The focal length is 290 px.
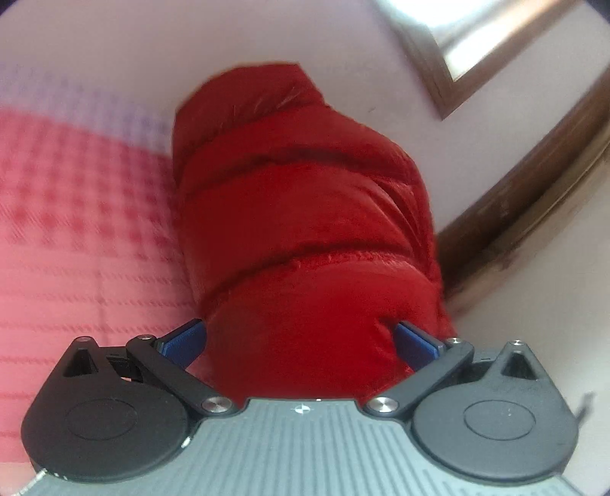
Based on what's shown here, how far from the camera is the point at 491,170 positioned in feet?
2.280

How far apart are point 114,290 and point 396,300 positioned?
0.596ft

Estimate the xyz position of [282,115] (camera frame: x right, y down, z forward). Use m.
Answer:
(-0.014, -0.111, 0.207)

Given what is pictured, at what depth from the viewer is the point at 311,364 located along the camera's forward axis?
12.6 centimetres

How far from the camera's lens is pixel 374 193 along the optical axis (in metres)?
0.195

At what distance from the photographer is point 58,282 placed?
5.27 inches

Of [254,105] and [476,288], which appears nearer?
[254,105]

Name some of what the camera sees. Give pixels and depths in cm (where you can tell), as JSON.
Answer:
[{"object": "pale wall", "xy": [114, 38]}, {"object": "pink checked bedsheet", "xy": [76, 214], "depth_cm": 17.2}]

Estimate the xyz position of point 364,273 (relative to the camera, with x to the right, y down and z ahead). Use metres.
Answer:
(0.033, 0.009, 0.147)

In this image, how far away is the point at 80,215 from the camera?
0.570 ft

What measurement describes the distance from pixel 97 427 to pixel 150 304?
0.158m

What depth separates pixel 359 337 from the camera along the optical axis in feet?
0.428

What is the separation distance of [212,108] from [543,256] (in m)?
1.576

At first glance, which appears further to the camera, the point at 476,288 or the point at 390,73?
the point at 476,288

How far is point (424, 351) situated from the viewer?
102 millimetres

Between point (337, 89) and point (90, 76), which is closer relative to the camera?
point (90, 76)

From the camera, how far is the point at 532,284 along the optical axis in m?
1.086

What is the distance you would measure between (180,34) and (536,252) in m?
1.560
